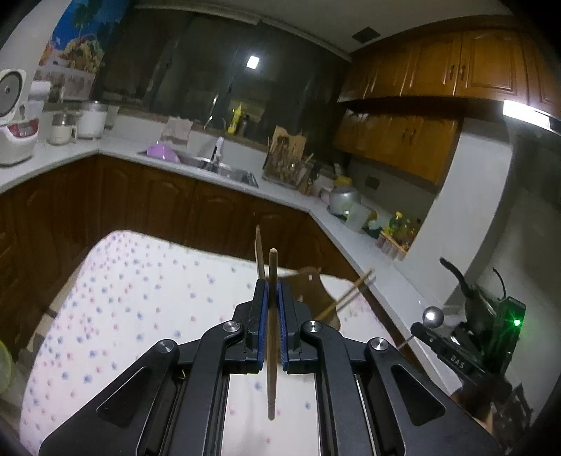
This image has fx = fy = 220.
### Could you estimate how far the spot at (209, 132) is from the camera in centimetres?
About 155 centimeters.

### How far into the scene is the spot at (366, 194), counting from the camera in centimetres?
About 166 centimeters.

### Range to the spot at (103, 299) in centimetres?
About 31 centimeters.

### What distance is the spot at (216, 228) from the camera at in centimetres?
About 132 centimeters.

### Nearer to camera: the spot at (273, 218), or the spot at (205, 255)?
The spot at (205, 255).

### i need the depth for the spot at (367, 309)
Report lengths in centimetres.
About 61 centimeters.

